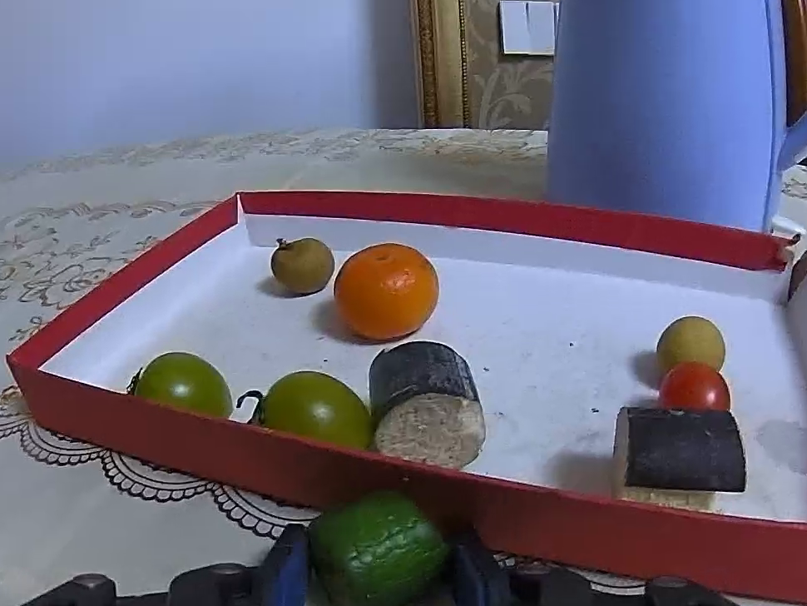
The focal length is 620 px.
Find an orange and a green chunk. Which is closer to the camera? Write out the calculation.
Orange: pixel (383, 285), depth ≈ 24.7 cm
Green chunk: pixel (378, 555), depth ≈ 14.4 cm
Comparison: 14.4 < 24.7
Answer: green chunk
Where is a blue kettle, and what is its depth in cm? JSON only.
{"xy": [670, 111], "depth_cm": 28.7}
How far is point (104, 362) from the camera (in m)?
0.266
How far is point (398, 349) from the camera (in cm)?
19.8
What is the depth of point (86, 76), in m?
0.965
